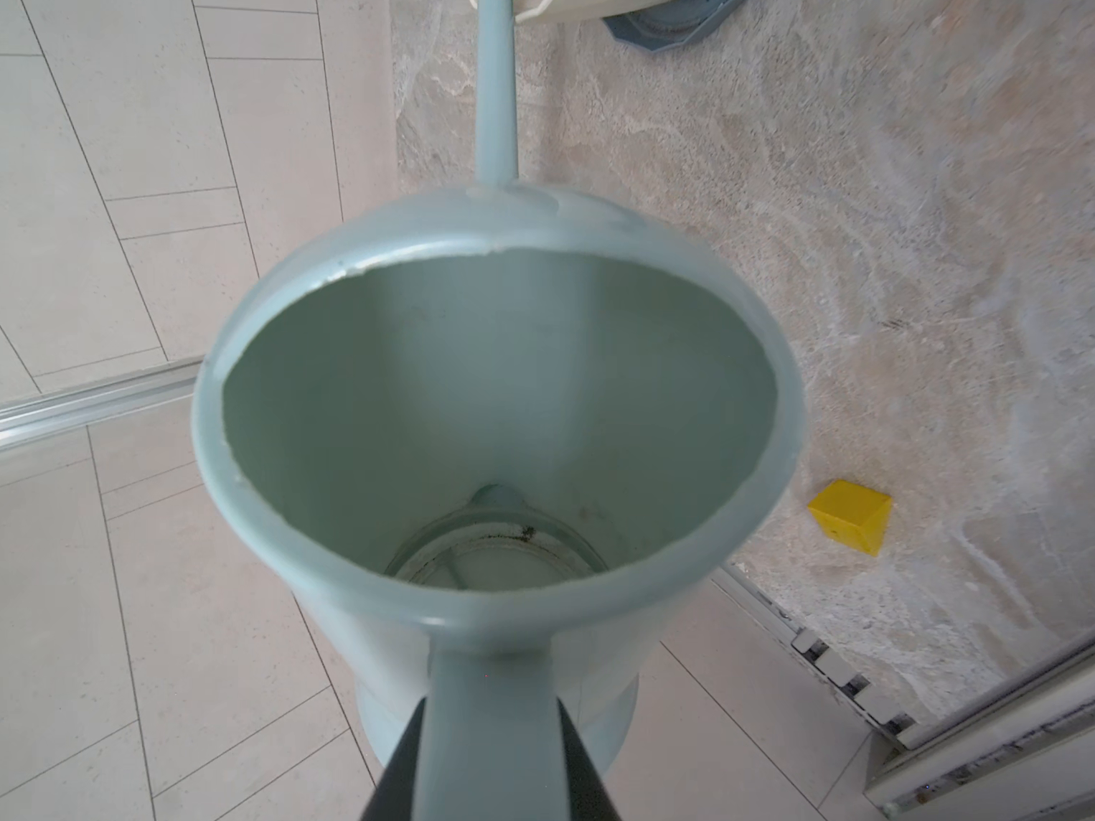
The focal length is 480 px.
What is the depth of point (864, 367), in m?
0.269
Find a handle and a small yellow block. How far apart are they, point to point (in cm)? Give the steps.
Handle: at (492, 799), depth ≈ 4.8 cm
Small yellow block: at (851, 509), depth ≈ 27.8 cm
Offset across the image ≈ 20.7 cm
Depth offset = 27.8 - 4.8 = 23.0 cm
Straight-line distance = √(offset across the image² + depth offset²) = √(20.7² + 23.0²) = 30.9 cm
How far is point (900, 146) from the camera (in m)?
0.228
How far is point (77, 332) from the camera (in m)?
0.529
